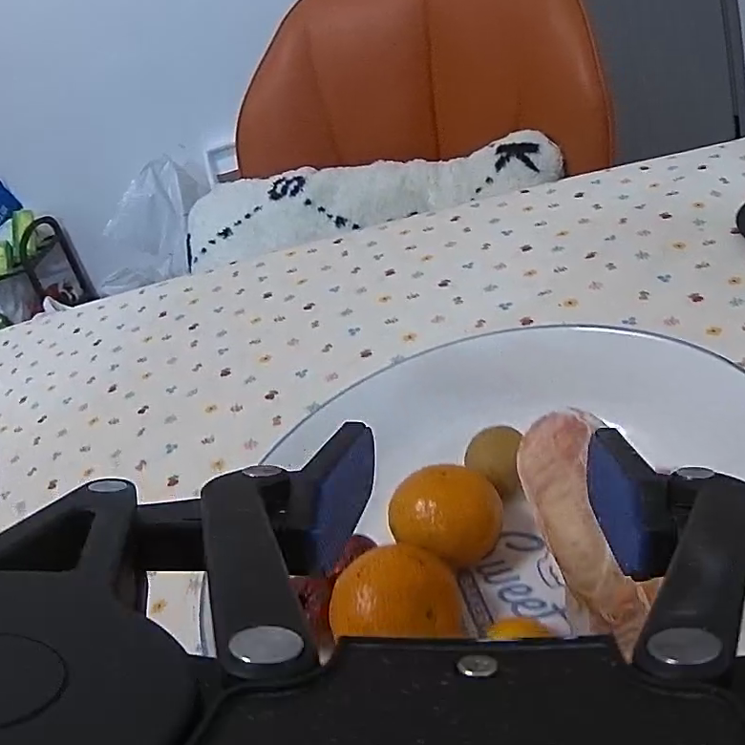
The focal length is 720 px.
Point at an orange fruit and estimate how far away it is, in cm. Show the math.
Position in the image: (448, 512)
Opposite edges: (395, 489), (499, 533)
Size in the image = √((499 − 395)² + (533 − 489)²) = 113 px
Physical size ≈ 3.8 cm
Distance from the camera = focal length × physical size / size in the image = 720 × 3.8 / 113 = 24.2 cm
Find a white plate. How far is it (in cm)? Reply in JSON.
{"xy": [687, 408], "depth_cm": 25.3}
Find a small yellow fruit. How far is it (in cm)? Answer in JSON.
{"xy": [491, 451], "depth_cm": 25.5}
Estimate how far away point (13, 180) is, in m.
1.686
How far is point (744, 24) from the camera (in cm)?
161.4
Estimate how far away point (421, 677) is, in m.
0.054
